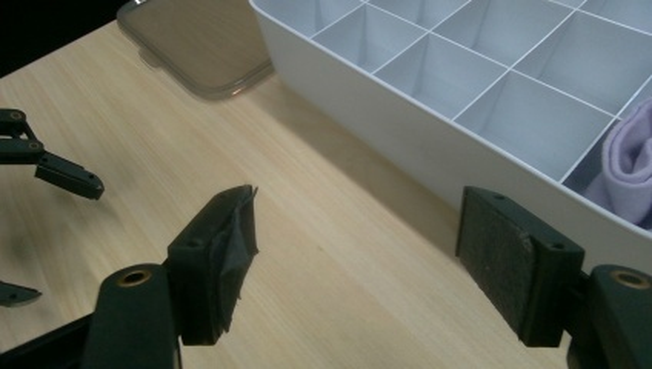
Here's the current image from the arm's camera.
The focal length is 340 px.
**What is the direct line distance between the lilac cloth @ <631, 168> and the tray @ <369, 99>? [cm] Digits only.**
13.0

**distance camera the tray @ <369, 99>
[cm] Digits only.**
19.9

**Compute the depth of the lid @ <196, 46> in camera coordinates. [cm] Digits only.**
34.7

**What is the distance between the camera and pixel <497, 317>? [cm] Digits only.**
18.3

**Compute the depth of pixel <555, 354> in camera coordinates. [cm] Digits only.**
17.1

**I'd like the distance from the camera to the lilac cloth @ <631, 168>. [cm] Digits only.**
15.0

**Quick one: depth of pixel <302, 191>? [cm] Digits only.**
24.1

